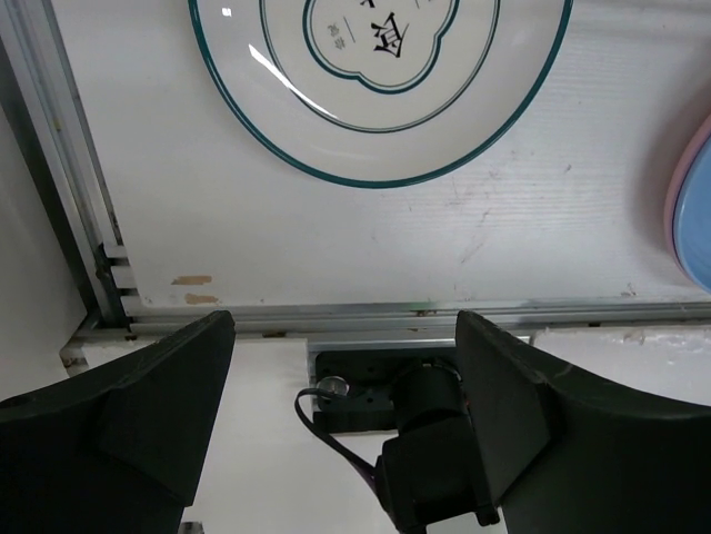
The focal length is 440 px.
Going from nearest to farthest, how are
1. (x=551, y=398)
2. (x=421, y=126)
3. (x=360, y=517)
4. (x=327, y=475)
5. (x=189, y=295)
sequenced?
(x=551, y=398) < (x=421, y=126) < (x=189, y=295) < (x=327, y=475) < (x=360, y=517)

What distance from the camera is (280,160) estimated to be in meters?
0.295

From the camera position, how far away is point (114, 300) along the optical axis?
38.0 centimetres

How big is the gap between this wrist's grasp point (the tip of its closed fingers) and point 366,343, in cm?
24.0

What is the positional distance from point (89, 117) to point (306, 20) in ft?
0.496

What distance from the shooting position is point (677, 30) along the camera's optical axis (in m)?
0.267

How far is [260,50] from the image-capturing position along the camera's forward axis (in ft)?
0.802

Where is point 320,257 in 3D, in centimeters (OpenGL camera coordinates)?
(-2.9, 1.2, -33.6)

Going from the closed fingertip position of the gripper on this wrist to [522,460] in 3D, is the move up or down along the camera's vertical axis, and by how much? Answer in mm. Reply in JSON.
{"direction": "down", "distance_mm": 22}

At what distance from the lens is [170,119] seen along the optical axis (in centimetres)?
27.7

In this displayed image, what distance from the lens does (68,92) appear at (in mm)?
276

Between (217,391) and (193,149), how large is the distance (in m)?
0.205

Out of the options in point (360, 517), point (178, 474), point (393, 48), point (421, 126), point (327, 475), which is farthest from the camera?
point (360, 517)

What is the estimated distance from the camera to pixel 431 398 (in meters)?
0.352

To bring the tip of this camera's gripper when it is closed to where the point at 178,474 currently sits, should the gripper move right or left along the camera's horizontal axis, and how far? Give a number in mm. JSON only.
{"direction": "left", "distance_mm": 38}

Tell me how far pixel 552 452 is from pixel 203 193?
28.3 centimetres

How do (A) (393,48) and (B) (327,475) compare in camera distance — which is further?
(B) (327,475)

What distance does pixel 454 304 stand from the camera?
36.7cm

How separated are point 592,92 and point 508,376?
265 millimetres

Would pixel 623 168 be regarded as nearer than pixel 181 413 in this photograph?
No

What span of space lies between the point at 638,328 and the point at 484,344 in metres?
0.356

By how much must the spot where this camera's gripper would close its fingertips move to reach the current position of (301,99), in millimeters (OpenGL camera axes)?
(-28, 120, -110)

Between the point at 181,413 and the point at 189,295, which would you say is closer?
the point at 181,413

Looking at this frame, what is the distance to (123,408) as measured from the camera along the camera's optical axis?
0.268 feet

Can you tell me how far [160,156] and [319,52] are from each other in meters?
0.127

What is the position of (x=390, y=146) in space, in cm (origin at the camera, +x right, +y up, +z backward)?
(2.0, 8.0, -27.3)

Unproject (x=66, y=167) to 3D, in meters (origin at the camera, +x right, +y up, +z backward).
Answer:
(-0.221, 0.080, -0.324)
